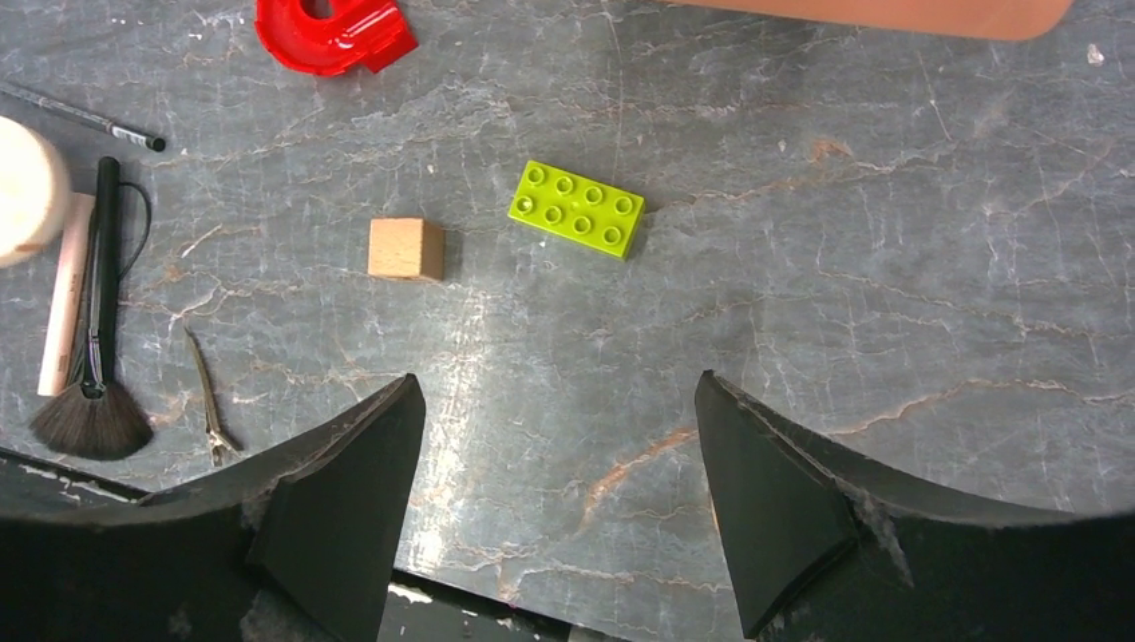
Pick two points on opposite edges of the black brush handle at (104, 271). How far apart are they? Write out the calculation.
Actual size ≈ 14.0 cm
Edge pixels: (101, 383), (109, 158)
Size in pixels = √((109 − 101)² + (383 − 158)²) = 225 px
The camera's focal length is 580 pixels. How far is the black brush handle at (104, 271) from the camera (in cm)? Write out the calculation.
Distance = focal length × actual size ÷ size in pixels = 580 × 14.0 ÷ 225 = 36.1 cm
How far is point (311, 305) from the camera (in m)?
0.340
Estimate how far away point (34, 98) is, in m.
0.375
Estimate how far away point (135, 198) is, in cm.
36.8
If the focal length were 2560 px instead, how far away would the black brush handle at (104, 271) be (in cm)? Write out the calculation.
Distance = focal length × actual size ÷ size in pixels = 2560 × 14.0 ÷ 225 = 159.3 cm
